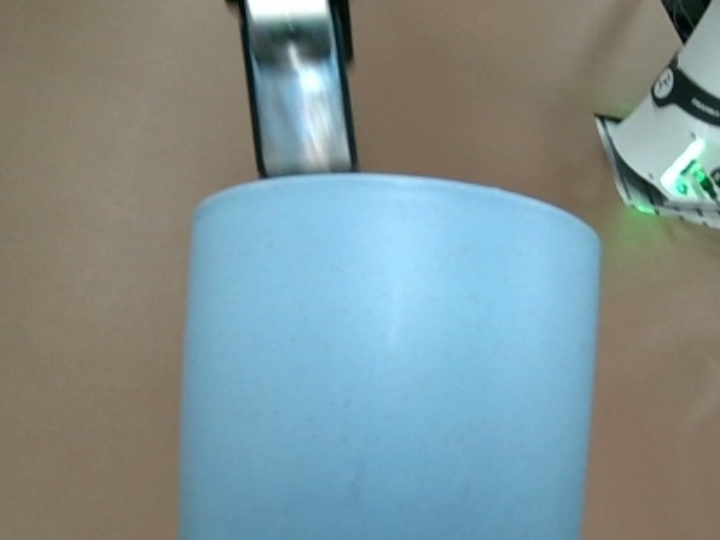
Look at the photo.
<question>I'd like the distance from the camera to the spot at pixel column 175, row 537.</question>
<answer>Around 47.3 cm.</answer>
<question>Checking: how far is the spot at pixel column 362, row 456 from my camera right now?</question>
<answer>Around 9.5 cm.</answer>
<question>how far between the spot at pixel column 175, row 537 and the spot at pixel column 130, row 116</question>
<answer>Around 44.5 cm.</answer>
